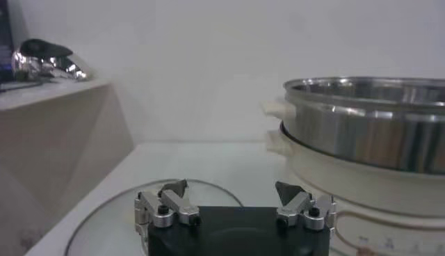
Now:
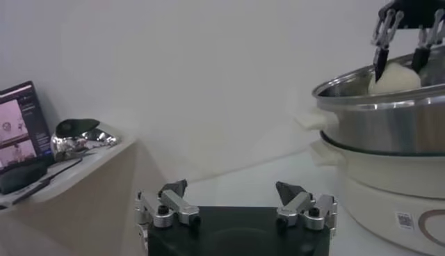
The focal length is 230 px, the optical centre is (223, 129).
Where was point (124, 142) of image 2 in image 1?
[94, 81]
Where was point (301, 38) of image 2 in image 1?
[298, 31]
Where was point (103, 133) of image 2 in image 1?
[74, 65]
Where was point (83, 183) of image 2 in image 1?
[42, 111]
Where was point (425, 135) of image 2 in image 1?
[363, 145]
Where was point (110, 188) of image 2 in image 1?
[70, 125]
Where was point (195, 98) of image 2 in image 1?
[178, 58]
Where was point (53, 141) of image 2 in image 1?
[16, 58]
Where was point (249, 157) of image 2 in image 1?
[216, 132]
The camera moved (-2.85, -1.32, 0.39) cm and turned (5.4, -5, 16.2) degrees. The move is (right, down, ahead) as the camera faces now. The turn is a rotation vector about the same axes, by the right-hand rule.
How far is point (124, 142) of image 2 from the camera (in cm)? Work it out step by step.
In image 1: (94, 81)
Lens distortion: small
Corrected for the turn = (94, 81) rotated by (-5.4, 5, -16.2) degrees = (115, 138)
Shift in x = 115 − 124 = -9 px, too small to triangulate
Depth ≈ 65.7 cm
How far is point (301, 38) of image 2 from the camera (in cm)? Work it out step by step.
In image 1: (298, 31)
Lens distortion: small
Corrected for the turn = (298, 31) rotated by (-5.4, 5, -16.2) degrees = (290, 34)
Shift in x = 290 − 301 = -11 px
Pixels from centre = 290 − 223 = 67 px
Depth = (focal length × move right − pixels from centre × move ahead) ÷ shift = (230 × (-2.85) − 67 × 0.39) ÷ (-11) = (-655.5 − 26.13) ÷ (-11) = -681.63 ÷ (-11) = 62.0 cm
